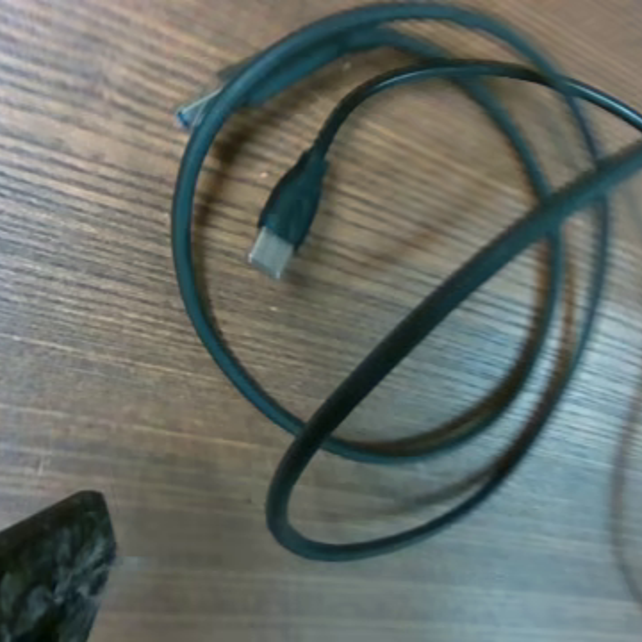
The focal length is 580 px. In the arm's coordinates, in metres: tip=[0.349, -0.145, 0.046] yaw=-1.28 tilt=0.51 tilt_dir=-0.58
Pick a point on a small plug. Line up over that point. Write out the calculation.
Small plug: at (293, 202)
Spot straight below the gripper: (300, 423)
Error right in the picture ≈ -0.005 m
Error up in the picture ≈ 0.055 m
Picture right, in the arm's axes = (cos(yaw), sin(yaw)) = (cos(-1.28), sin(-1.28)) = (0.287, -0.958)
Picture up, in the arm's axes = (-sin(yaw), cos(yaw)) = (0.958, 0.287)
Move = error right * picture right + error up * picture up = -0.005 * (0.287, -0.958) + 0.055 * (0.958, 0.287) = (0.051, 0.021) m
New position = tip + move = (0.349, -0.145) + (0.051, 0.021) = (0.400, -0.124) m
Distance to move = sqrt(0.051^2 + 0.021^2) = 0.055 m
Lined up already (within 0.02 m)? 0.055 >= 0.02, so no
